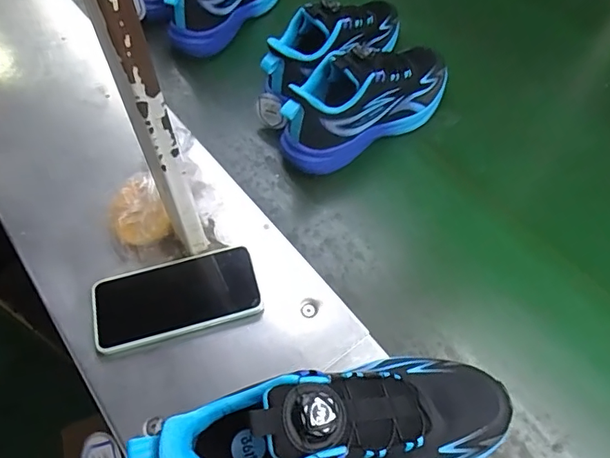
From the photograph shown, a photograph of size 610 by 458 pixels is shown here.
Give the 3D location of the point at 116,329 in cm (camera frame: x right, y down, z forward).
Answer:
(-17.7, 9.5, 45.4)

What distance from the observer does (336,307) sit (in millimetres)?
482

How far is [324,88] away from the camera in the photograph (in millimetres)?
591

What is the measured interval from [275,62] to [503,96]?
12.42 inches

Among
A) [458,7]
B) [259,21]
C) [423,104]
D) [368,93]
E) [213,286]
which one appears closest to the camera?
[213,286]

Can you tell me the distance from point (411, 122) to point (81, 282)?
43.8cm

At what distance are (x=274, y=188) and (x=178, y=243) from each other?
0.137 metres

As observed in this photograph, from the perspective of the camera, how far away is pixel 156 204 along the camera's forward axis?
1.640 ft

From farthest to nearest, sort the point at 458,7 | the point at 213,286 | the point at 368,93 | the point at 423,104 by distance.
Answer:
1. the point at 458,7
2. the point at 423,104
3. the point at 368,93
4. the point at 213,286

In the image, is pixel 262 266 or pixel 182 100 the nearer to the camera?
pixel 262 266

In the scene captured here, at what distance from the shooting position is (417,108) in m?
0.625

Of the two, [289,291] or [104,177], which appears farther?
[104,177]

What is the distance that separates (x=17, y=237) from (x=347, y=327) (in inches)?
14.26

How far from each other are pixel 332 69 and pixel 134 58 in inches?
12.42

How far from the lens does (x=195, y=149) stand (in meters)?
0.561

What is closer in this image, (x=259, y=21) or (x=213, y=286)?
(x=213, y=286)

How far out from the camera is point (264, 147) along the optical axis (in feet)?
2.062

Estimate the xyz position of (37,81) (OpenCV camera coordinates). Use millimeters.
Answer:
(-376, -207, 679)

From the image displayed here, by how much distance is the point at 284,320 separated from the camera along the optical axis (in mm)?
480

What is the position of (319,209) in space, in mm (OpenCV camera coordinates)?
(17, -24, 578)

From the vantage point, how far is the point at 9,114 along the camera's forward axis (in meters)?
0.639

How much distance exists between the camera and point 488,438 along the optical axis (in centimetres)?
37.2

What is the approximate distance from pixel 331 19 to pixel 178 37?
0.763 ft
